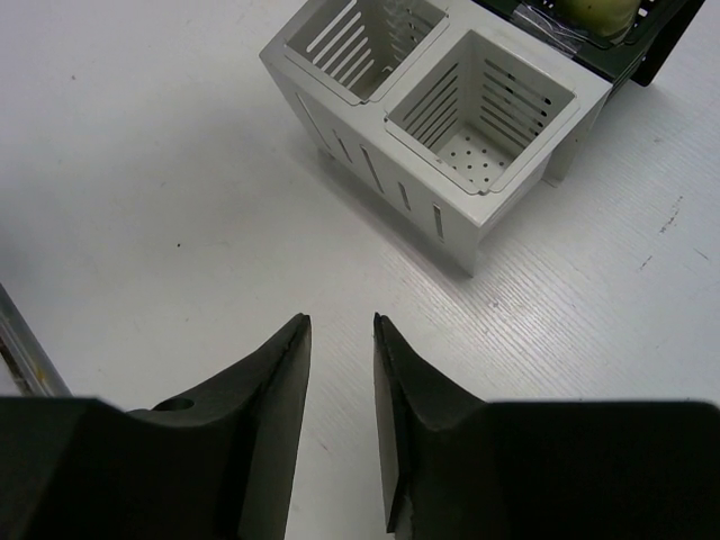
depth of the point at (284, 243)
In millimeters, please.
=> 402mm
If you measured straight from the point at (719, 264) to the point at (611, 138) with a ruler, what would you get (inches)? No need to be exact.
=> 5in
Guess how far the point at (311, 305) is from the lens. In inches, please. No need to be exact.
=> 15in
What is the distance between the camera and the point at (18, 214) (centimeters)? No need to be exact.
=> 48cm
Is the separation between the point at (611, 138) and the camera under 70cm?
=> Yes
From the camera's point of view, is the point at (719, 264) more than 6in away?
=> Yes
